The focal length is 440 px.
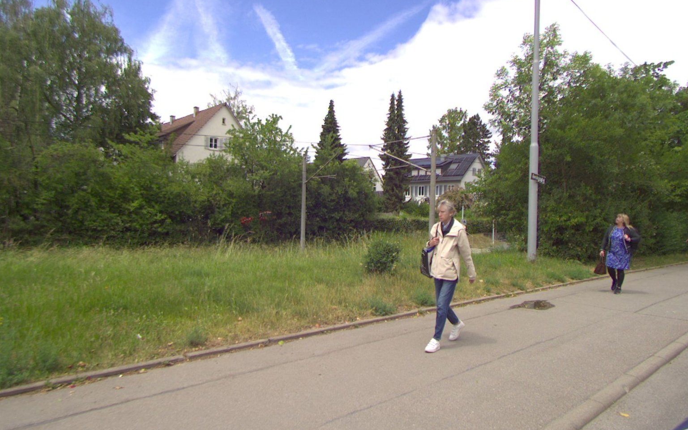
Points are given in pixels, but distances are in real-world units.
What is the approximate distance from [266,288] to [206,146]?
3952cm

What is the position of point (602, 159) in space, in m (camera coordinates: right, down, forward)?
(7.85, -1.62, 14.09)

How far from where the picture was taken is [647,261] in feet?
54.6

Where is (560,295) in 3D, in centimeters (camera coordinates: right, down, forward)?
(430, 155, 915)

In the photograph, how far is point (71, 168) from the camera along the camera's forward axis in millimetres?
24468

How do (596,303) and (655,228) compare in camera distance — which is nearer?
(596,303)

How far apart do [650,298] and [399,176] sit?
45445 mm

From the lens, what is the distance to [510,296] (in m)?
8.63

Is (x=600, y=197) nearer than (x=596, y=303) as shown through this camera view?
No

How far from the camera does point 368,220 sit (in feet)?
128

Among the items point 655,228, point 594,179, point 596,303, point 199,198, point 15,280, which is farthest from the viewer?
point 199,198

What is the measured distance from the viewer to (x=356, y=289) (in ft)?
24.7

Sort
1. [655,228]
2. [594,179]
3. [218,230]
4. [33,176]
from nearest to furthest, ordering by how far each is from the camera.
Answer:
[594,179] < [655,228] < [33,176] < [218,230]

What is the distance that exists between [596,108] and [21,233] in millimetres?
27890

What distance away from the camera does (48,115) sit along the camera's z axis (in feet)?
104

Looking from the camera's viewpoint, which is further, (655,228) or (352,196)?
(352,196)

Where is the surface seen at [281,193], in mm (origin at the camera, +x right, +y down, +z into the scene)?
(-4443, -1451, 31359)

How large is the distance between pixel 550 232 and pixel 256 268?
36.4ft

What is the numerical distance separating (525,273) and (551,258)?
3.70 meters

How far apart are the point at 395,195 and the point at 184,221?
29.6 metres

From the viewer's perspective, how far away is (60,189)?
24359mm

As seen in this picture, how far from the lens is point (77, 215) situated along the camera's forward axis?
24877 millimetres

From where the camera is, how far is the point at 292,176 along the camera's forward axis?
103ft
